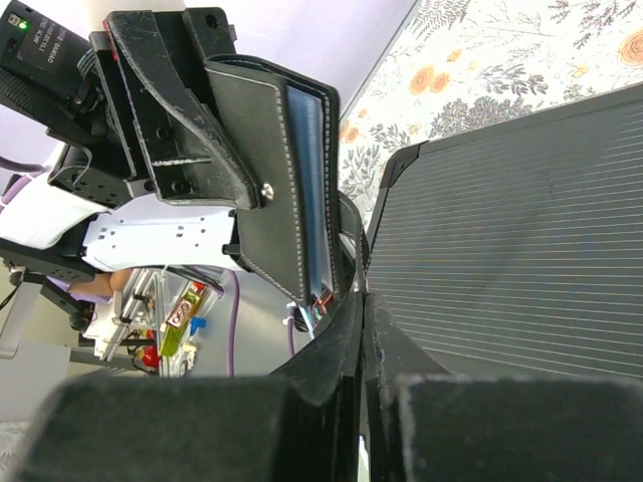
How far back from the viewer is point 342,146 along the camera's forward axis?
692 mm

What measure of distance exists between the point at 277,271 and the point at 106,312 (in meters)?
1.338

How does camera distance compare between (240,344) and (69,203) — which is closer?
(69,203)

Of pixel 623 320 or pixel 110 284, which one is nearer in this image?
pixel 623 320

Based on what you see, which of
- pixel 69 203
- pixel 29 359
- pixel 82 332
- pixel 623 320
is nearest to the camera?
pixel 623 320

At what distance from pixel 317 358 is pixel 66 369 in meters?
2.780

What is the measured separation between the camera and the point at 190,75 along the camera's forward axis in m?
0.255

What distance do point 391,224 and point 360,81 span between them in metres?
0.442

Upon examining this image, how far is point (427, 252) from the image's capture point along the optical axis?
0.327 metres

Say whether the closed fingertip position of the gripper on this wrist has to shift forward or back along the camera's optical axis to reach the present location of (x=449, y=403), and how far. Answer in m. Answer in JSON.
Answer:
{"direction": "back", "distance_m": 0.117}

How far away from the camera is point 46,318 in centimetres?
239.2

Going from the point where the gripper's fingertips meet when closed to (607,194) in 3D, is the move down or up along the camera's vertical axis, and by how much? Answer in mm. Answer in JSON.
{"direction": "up", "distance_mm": 47}

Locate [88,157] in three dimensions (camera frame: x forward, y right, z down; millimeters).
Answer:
(351, -176, -64)

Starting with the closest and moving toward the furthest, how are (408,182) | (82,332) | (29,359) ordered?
(408,182), (82,332), (29,359)

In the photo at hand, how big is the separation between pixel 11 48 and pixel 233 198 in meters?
0.189

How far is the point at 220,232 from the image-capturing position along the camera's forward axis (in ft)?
1.716

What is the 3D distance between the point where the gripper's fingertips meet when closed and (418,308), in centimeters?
17.7

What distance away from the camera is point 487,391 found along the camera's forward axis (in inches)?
1.25

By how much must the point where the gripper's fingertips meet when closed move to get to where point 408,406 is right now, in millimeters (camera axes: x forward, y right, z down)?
(-116, -8, -7)

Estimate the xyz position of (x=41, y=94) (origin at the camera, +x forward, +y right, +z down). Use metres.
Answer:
(0.301, -0.180, -0.095)

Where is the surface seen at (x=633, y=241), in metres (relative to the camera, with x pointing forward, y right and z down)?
(0.210, 0.163, 0.000)

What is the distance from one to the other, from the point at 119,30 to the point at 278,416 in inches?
9.78

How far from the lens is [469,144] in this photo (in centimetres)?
33.3

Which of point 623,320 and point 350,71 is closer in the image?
point 623,320

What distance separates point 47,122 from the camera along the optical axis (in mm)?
314

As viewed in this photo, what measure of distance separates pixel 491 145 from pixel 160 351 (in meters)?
0.878

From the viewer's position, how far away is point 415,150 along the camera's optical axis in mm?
384
